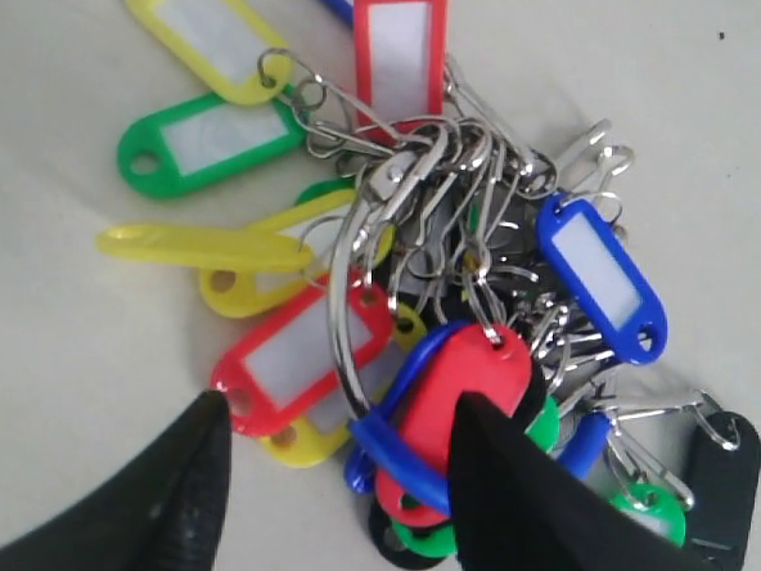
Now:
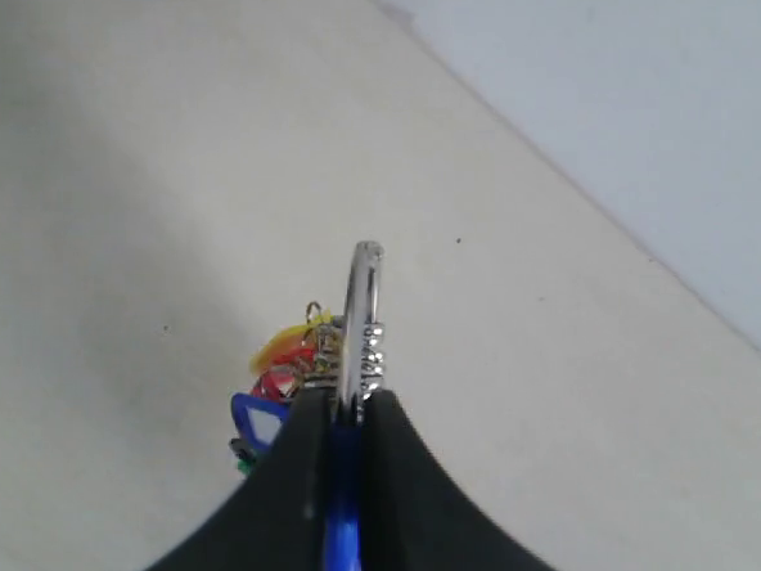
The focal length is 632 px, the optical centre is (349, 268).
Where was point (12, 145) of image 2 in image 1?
out of view
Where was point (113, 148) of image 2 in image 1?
out of view
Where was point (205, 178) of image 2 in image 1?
out of view
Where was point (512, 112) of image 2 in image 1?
out of view
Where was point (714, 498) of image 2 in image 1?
out of view
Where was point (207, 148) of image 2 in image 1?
out of view
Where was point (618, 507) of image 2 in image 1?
out of view
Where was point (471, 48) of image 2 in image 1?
out of view
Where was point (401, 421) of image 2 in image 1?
on the gripper
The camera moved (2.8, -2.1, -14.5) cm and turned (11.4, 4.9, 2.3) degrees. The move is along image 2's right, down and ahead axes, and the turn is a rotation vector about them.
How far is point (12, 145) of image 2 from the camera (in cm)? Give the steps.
In image 1: out of view, so can't triangulate
Estimated depth ≈ 30.1 cm
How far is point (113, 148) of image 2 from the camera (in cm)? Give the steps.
In image 1: out of view, so can't triangulate
Estimated depth ≈ 31.5 cm
